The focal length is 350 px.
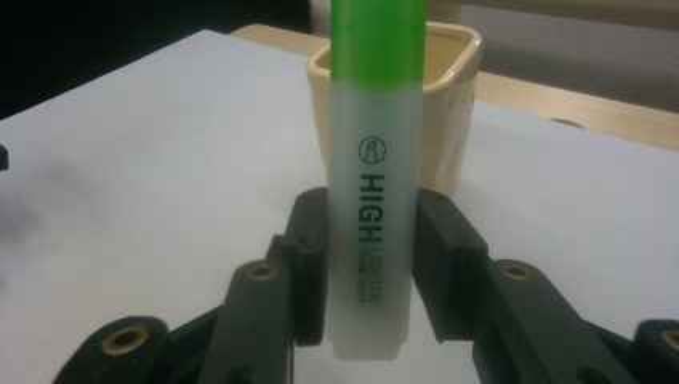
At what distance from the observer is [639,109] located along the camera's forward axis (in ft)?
1.16

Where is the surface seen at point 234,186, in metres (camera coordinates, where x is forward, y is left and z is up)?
(0.297, 0.089, 0.005)

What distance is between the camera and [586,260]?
0.712 ft

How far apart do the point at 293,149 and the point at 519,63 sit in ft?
6.05

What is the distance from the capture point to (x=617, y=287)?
0.20 meters

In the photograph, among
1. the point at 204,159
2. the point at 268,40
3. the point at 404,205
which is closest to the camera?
the point at 404,205

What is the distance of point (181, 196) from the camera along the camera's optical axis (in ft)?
0.97

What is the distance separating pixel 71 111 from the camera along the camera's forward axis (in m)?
0.42

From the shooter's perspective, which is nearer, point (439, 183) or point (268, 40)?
point (439, 183)

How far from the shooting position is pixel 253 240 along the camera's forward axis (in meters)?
0.25

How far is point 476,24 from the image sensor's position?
213.6 cm

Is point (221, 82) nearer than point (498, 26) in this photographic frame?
Yes

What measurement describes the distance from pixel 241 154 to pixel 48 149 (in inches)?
8.50

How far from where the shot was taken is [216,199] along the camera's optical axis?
0.29 m

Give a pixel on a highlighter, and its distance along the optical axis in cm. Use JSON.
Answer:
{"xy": [373, 184], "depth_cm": 8.5}

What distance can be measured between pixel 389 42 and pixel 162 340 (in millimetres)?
74

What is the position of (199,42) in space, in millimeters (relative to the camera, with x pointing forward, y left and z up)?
(532, 214, 229)

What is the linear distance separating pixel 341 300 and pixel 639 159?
30.5 centimetres
